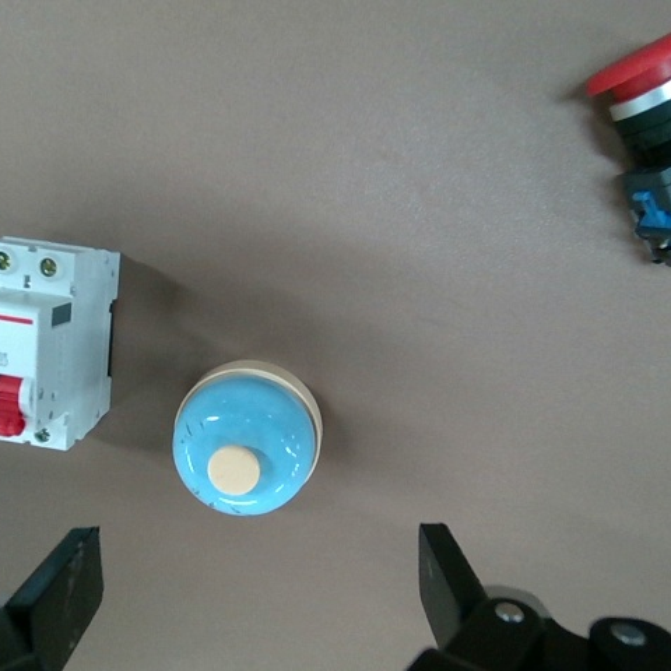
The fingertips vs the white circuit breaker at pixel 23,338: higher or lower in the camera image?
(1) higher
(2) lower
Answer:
2
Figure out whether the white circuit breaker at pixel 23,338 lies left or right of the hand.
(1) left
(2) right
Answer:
1
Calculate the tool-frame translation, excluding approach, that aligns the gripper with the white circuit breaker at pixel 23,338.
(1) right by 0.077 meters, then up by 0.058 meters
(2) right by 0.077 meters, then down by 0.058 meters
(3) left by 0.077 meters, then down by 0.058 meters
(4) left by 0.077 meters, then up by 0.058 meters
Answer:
4
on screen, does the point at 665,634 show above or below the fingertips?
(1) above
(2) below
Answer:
2
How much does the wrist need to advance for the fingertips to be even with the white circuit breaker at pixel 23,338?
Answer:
0.018 meters
